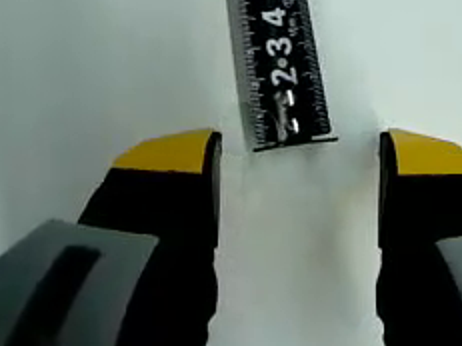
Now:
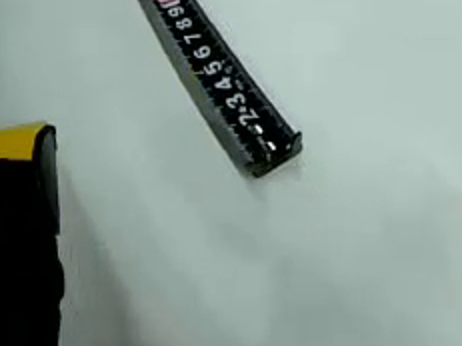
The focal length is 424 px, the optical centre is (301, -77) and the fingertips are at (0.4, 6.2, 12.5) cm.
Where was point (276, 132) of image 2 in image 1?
[309, 115]
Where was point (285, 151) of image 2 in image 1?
[307, 138]
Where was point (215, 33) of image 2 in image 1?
out of view
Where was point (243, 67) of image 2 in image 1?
[306, 4]
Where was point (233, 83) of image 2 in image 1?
[285, 21]
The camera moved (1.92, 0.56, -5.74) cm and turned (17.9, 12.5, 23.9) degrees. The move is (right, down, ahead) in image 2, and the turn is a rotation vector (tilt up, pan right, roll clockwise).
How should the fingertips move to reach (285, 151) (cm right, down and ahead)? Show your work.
Same point in image 1: (307, 138)
Lens distortion: significant, but it mostly cancels in the depth
Without the rotation = (307, 138) rotated by (-17.9, -12.5, -23.9) degrees = (347, 331)
Shift in y = 331 - 151 = 180 px
Pixels from centre = 331 - (-77) = 408 px
Depth = (focal length · move down - pixels from centre · move ahead) / shift = (424 · 0.56 - 408 · (-5.74)) / 180 = (237.44 - (-2341.92)) / 180 = 2579.36 / 180 = 14.3 cm
Right of the camera ≈ -0.6 cm
Down from the camera ≈ 8.5 cm
Offset = (right, down, depth) - fingertips = (-0.6, 8.5, 14.3) - (0.4, 6.2, 12.5) = (-1.0, 2.3, 1.8) cm
Between the fingers? no
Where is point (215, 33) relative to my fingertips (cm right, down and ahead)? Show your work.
Same point in image 1: out of view, so can't triangulate
Depth by eye ≈ 19.2 cm
Right of the camera ≈ -4.1 cm
Down from the camera ≈ 5.1 cm
Offset = (right, down, depth) - fingertips = (-4.1, 5.1, 19.2) - (0.4, 6.2, 12.5) = (-4.5, -1.1, 6.7) cm
Between the fingers? no
